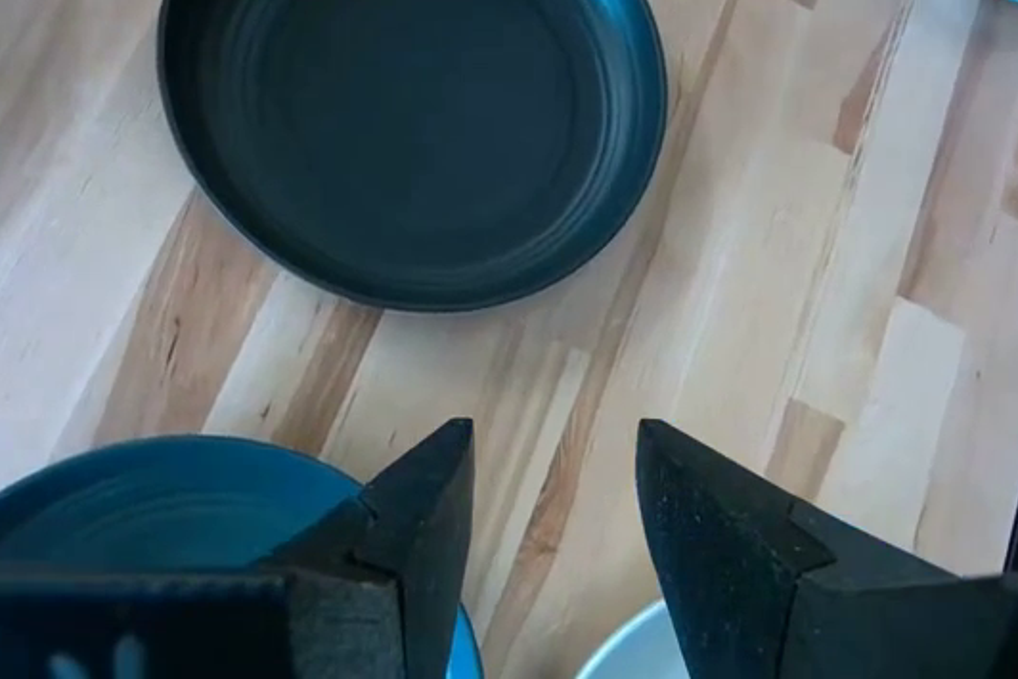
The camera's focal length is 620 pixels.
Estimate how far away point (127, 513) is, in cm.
21.3
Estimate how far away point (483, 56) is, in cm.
27.0
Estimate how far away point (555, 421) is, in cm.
26.2
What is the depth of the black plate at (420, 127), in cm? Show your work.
Physical span ≈ 18.3 cm
Edges: (182, 150), (657, 150)
Span in the image = 657 − 182 = 475 px
Distance from the camera = focal length × physical span / span in the image = 620 × 18.3 / 475 = 23.9 cm
